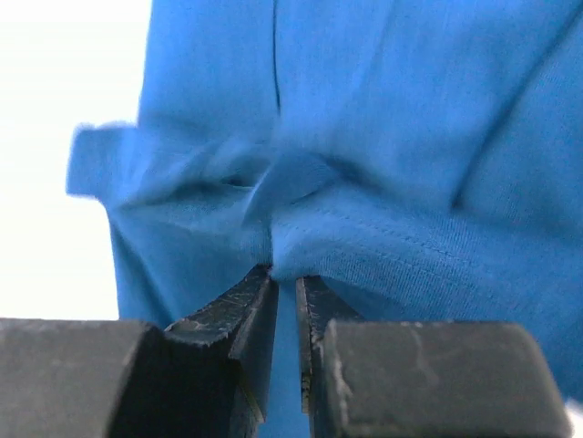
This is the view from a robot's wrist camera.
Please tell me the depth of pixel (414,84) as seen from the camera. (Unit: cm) 11.7 cm
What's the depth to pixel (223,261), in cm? 15.6 cm
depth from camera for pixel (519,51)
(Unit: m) 0.105 m
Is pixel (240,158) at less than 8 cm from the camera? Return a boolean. false
